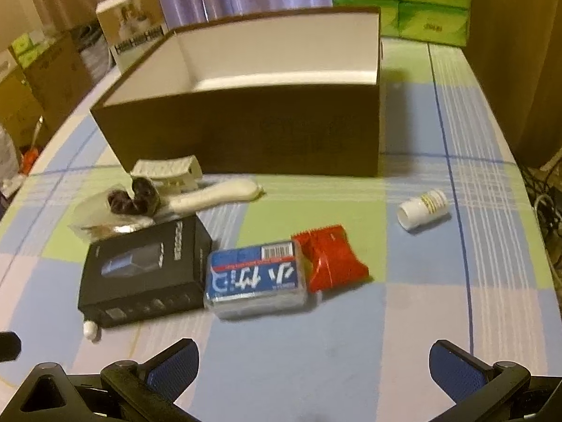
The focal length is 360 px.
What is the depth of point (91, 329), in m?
0.287
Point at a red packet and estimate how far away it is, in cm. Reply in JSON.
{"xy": [331, 256], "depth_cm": 29.0}
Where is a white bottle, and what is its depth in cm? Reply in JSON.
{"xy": [423, 209], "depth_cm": 31.4}
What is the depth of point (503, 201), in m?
0.337
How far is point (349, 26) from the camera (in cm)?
41.8
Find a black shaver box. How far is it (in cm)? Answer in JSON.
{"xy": [145, 271], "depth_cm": 27.9}
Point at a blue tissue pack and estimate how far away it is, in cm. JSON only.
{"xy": [258, 280], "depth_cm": 28.0}
